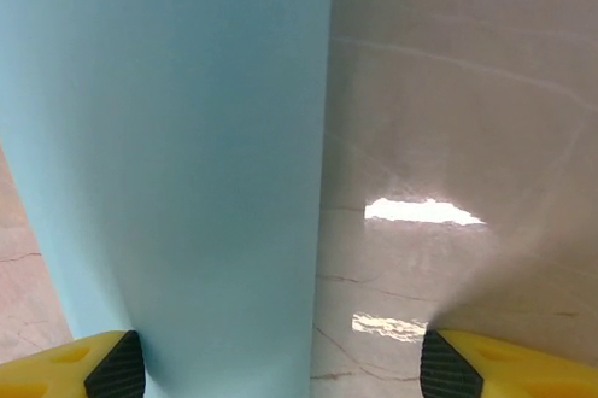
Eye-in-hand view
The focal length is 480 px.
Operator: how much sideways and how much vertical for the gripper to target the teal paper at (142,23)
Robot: left by 24 mm and up by 60 mm
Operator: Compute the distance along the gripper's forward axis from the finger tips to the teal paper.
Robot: roughly 14 mm
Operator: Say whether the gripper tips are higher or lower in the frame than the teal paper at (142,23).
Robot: lower
